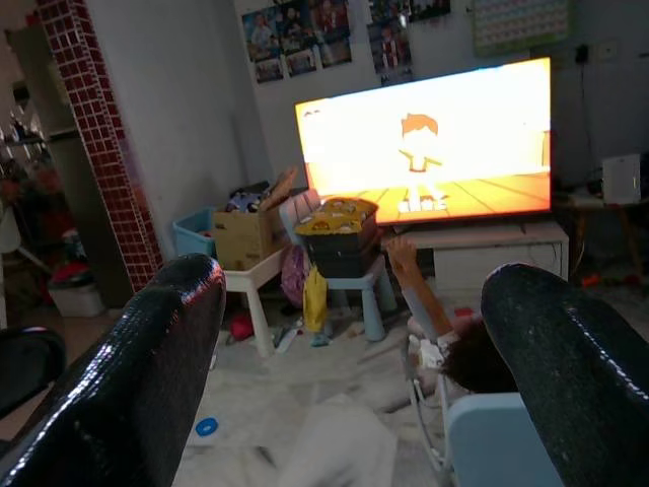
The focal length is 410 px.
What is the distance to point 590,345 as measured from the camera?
69 millimetres

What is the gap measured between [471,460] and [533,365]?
1.455ft

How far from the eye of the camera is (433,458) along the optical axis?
42.44 inches

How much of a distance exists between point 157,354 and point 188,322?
12 mm

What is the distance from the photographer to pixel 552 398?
73mm

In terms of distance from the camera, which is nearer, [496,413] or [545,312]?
[545,312]

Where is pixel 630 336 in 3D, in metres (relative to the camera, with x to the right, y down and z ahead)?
(0.054, 0.017, 0.073)

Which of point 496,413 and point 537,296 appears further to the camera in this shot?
point 496,413

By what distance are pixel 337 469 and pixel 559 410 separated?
119.8 centimetres

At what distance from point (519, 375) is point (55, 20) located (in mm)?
1907

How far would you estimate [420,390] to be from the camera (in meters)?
1.302

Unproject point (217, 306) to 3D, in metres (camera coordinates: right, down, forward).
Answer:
(-0.025, 0.016, 0.094)

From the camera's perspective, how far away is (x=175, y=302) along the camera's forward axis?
0.076m

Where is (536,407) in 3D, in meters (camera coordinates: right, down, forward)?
(0.041, 0.033, 0.079)

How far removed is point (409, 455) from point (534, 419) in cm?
118.5

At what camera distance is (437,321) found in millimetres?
1048

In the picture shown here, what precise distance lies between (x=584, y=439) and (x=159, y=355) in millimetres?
70

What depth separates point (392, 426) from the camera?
121.9 cm

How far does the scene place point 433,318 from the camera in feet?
3.448

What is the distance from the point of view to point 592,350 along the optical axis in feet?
0.223
